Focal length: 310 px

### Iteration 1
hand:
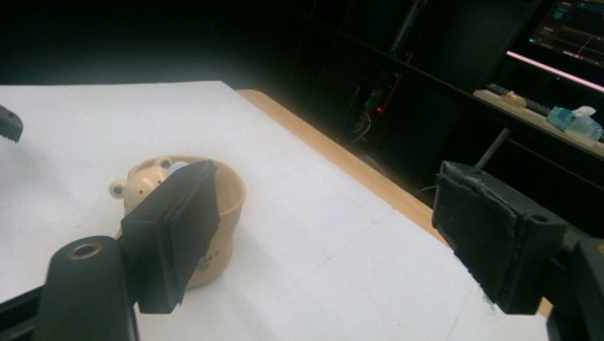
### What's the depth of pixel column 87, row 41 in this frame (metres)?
0.78 metres

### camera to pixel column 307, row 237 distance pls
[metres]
0.32 metres

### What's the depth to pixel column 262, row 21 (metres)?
1.24 metres


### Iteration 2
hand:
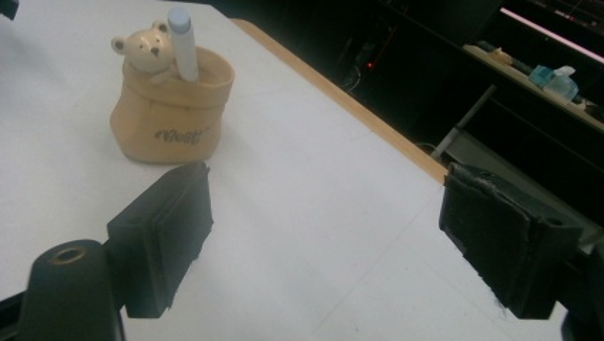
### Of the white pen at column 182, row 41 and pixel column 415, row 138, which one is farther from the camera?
pixel column 415, row 138

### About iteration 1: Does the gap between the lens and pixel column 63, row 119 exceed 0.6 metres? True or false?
false

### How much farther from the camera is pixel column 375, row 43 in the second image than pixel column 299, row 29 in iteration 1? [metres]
0.55 metres

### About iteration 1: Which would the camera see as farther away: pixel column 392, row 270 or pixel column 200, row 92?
pixel column 200, row 92

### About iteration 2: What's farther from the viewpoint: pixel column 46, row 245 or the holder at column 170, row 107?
the holder at column 170, row 107

